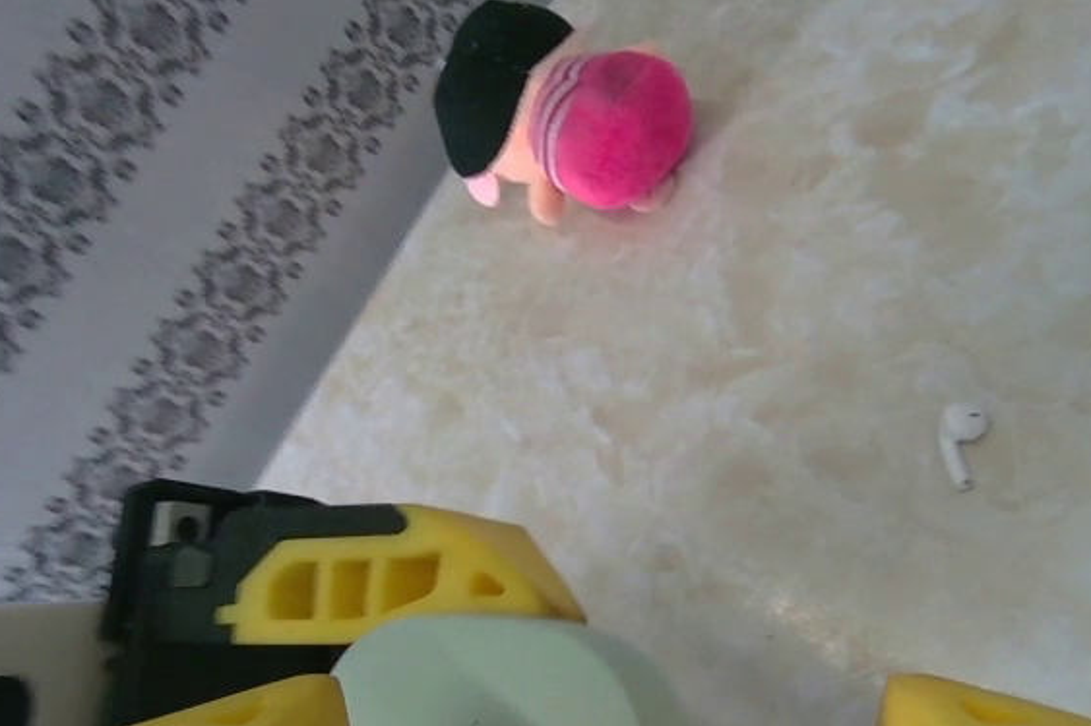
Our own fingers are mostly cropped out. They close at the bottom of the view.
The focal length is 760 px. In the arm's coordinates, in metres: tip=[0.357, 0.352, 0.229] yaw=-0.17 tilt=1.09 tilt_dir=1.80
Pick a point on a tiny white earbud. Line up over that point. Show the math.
Tiny white earbud: pixel (964, 423)
Where the gripper would land: (661, 713)
Error right in the image: about 0.014 m
Error up in the image: about 0.125 m
Image right, in the arm's axes = (cos(yaw), sin(yaw)) = (cos(-0.17), sin(-0.17)) = (0.986, -0.169)
Image up, in the arm's axes = (-sin(yaw), cos(yaw)) = (0.169, 0.986)
Move = error right * image right + error up * image up = 0.014 * (0.986, -0.169) + 0.125 * (0.169, 0.986) = (0.035, 0.121) m
Target = tip + move = (0.357, 0.352) + (0.035, 0.121) = (0.392, 0.473) m
Distance to move = sqrt(0.035^2 + 0.121^2) = 0.126 m
Lined up already (within 0.02 m)? 0.126 >= 0.02, so no
